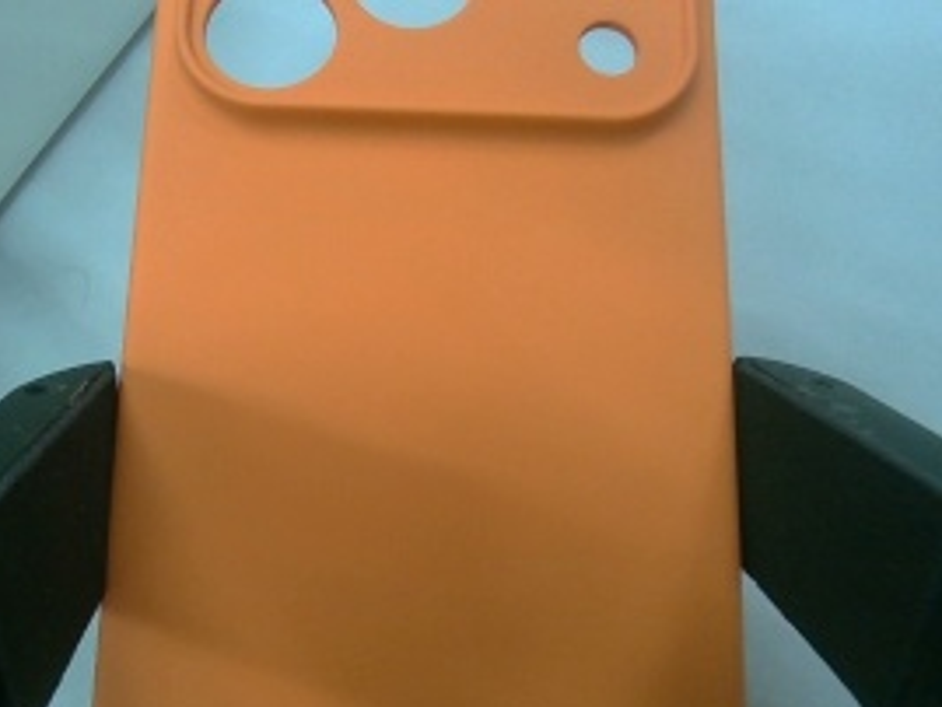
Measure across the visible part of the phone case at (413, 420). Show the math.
Actual size ≈ 6.6 cm
Endpoints: (120, 420), (730, 420)
Size in the image = 730 − 120 = 610 px
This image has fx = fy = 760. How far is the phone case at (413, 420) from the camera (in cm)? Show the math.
Depth = focal length × actual size / size in the image = 760 × 6.6 / 610 = 8.2 cm
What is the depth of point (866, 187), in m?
0.160
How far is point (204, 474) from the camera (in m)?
0.081
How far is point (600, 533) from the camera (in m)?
0.080
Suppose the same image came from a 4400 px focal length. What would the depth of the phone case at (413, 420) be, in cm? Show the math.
Depth = focal length × actual size / size in the image = 4400 × 6.6 / 610 = 47.6 cm
